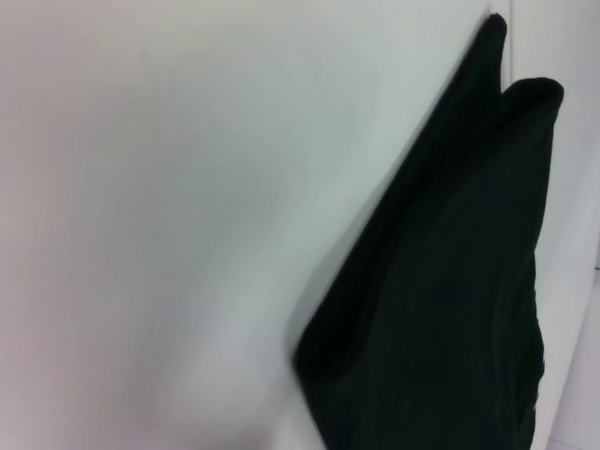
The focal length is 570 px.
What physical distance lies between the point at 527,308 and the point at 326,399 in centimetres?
25.6

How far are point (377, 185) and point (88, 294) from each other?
0.429 ft

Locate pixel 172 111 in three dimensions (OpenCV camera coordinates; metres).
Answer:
(-0.026, -0.025, 0.121)

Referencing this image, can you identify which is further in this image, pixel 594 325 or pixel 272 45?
pixel 594 325

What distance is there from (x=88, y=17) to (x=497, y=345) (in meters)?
0.309

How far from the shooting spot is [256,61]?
0.468 feet

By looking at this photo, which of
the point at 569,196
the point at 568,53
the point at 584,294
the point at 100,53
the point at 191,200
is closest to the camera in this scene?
the point at 100,53

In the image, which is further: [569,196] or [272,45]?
[569,196]

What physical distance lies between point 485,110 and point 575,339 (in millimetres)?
857

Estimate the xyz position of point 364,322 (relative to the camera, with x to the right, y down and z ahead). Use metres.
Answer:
(0.024, 0.032, 0.198)

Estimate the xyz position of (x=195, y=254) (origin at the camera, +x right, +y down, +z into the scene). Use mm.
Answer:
(-23, 6, 135)

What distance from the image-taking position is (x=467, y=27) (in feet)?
0.889

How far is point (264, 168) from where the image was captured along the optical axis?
153 mm

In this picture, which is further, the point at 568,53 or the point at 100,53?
the point at 568,53

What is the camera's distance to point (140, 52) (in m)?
0.112

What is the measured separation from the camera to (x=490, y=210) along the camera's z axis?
290 mm

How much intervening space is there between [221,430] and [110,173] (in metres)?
0.082

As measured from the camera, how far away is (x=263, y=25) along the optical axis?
0.470ft

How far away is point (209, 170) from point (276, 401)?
82 millimetres

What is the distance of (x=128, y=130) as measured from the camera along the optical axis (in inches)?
4.43

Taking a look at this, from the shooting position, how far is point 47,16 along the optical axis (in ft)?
0.311

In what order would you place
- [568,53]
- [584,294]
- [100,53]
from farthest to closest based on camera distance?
[584,294] → [568,53] → [100,53]

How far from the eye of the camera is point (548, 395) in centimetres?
82.7
